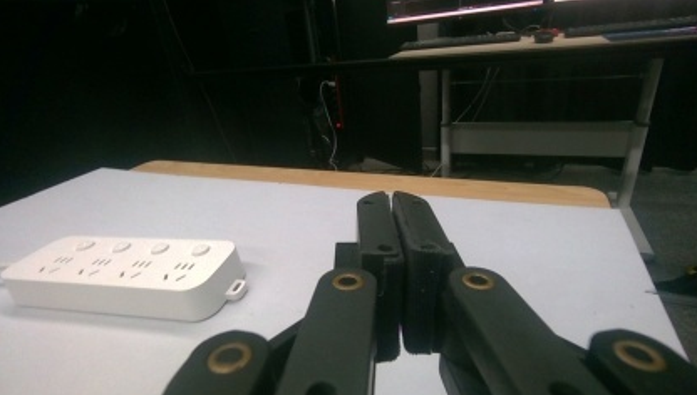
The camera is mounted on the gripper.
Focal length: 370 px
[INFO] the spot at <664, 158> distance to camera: 1.80 meters
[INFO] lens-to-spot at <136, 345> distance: 0.27 meters
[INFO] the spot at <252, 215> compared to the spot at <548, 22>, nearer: The spot at <252, 215>
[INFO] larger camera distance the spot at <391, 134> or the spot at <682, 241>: The spot at <391, 134>
